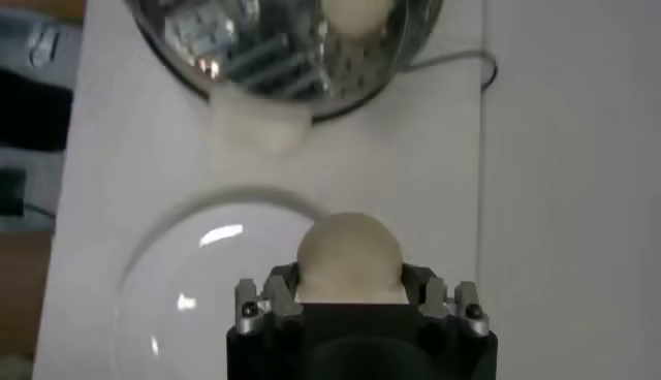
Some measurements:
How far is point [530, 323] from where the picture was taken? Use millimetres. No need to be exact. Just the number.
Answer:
551
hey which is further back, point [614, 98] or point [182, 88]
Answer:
point [614, 98]
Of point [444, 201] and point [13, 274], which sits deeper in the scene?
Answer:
point [13, 274]
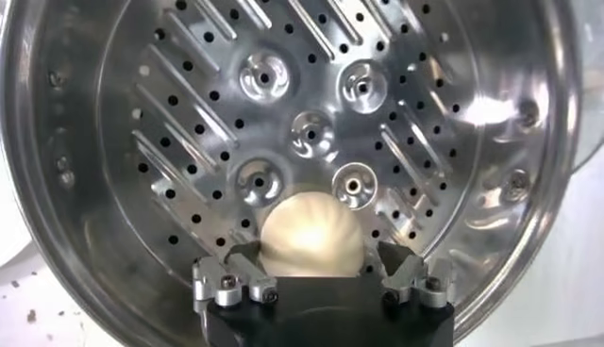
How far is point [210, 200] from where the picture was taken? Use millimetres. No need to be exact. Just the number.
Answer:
218
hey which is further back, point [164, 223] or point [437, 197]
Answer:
point [437, 197]
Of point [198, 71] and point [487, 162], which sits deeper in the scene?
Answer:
point [487, 162]
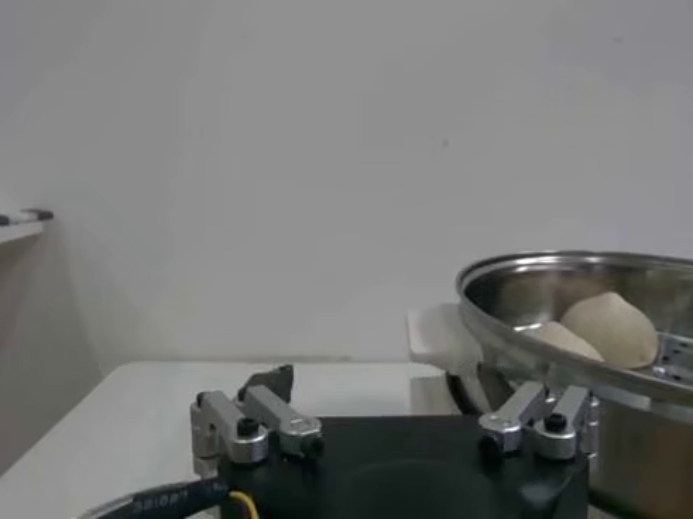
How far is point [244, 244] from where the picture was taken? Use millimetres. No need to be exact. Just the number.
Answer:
665
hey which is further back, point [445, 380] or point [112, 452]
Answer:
point [112, 452]
